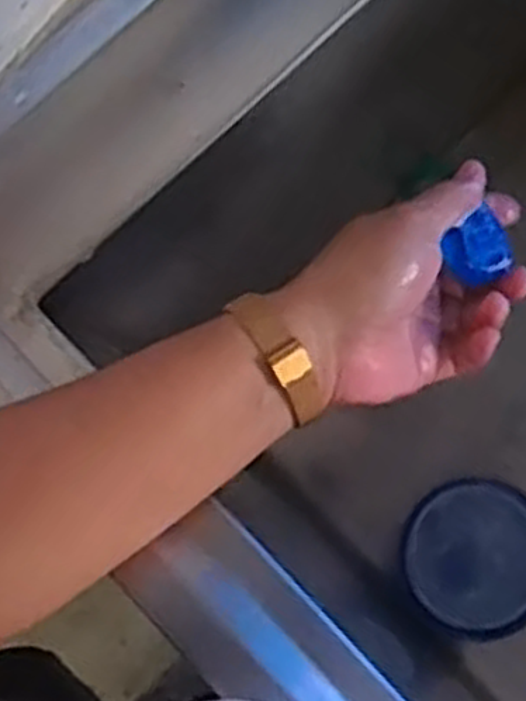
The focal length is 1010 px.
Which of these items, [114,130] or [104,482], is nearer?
[104,482]

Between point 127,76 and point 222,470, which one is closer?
point 222,470

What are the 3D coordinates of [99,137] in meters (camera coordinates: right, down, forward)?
(-0.079, -0.105, 0.501)

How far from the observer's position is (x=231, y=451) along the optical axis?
0.420 meters

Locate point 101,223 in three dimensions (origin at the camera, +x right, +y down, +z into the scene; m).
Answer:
(-0.076, -0.062, 0.492)

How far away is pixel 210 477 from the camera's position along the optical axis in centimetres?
42.0

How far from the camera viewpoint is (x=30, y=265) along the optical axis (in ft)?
1.614

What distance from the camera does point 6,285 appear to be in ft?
1.610

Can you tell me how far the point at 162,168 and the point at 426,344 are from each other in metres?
0.154

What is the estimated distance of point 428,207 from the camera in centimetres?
43.8

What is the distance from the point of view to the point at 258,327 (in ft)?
1.366

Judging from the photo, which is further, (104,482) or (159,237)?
(159,237)

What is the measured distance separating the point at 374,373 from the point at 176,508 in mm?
100

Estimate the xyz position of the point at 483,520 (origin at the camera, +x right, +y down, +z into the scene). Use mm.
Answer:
(177, 136, 799)

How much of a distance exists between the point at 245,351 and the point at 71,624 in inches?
34.83

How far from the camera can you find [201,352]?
1.346ft

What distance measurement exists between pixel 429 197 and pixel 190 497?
165 mm

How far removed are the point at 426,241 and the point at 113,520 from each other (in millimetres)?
173

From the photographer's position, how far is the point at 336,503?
1.152 meters

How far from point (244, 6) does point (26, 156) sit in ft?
0.434

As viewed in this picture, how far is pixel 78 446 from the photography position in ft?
1.294
